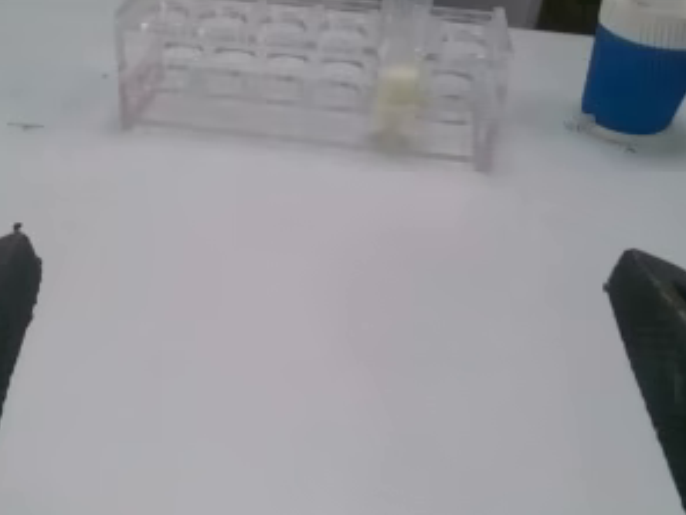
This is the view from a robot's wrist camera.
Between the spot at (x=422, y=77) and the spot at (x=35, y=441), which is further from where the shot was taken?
spot at (x=422, y=77)
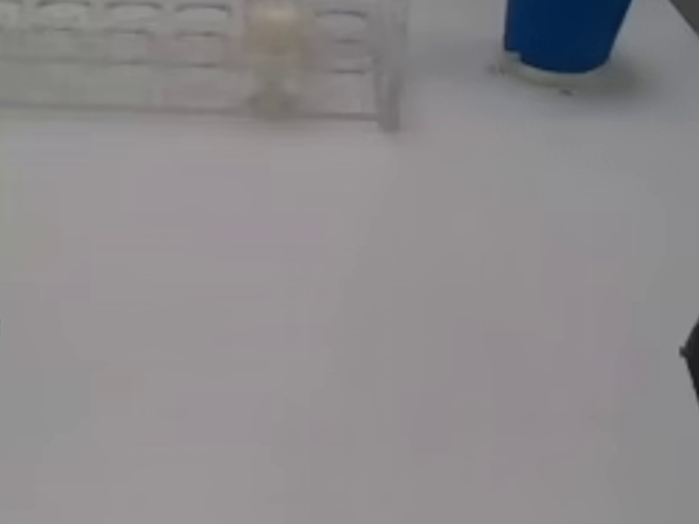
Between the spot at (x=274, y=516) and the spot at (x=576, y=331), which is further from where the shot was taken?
spot at (x=576, y=331)
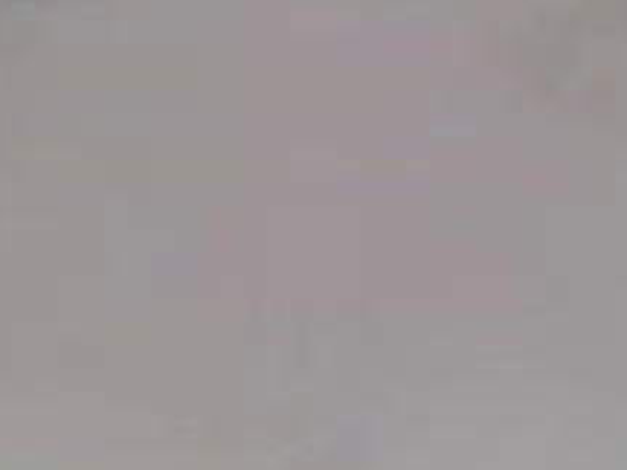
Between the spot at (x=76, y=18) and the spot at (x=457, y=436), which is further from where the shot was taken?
spot at (x=76, y=18)
